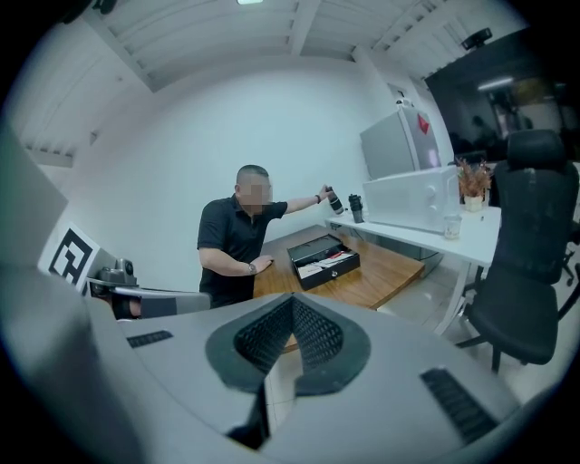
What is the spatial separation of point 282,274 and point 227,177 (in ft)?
3.045

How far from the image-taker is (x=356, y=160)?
50.03 inches

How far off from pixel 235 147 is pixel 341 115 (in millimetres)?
1128

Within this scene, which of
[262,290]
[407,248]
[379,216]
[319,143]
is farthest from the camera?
[319,143]

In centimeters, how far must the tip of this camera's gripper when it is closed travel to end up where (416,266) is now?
50.1

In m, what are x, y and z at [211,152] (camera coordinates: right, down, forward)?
(-0.686, -0.652, 1.001)

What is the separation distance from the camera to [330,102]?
1.119 m

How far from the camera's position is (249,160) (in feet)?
3.548

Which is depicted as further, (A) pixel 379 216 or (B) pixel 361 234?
(B) pixel 361 234

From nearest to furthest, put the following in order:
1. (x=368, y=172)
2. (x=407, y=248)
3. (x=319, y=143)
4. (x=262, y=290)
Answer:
(x=262, y=290), (x=407, y=248), (x=319, y=143), (x=368, y=172)

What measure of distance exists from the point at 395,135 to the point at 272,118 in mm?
1056

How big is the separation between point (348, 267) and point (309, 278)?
0.154 meters

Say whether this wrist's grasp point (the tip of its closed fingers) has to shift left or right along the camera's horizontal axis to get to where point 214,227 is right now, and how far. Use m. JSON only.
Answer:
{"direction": "left", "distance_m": 0.335}

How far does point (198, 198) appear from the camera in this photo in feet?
3.408

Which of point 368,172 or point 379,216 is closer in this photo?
point 379,216

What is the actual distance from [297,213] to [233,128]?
3.178 feet

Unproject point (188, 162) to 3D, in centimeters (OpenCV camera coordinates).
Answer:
(-89.3, -57.4, 97.1)

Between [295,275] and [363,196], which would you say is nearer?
[295,275]

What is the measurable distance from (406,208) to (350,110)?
1.375m

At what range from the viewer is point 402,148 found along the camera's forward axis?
0.794 m

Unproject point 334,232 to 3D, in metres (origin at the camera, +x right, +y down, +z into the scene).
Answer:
(0.306, 0.029, 0.940)

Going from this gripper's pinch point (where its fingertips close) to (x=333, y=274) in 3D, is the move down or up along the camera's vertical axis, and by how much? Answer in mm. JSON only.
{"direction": "down", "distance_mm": 111}

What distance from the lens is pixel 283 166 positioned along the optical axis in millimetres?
1147

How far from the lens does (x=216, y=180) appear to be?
3.446ft

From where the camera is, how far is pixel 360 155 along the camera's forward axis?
1269 millimetres

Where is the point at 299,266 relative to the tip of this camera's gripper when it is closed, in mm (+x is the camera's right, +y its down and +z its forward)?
(42, 109, 457)

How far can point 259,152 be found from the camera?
3.564 ft
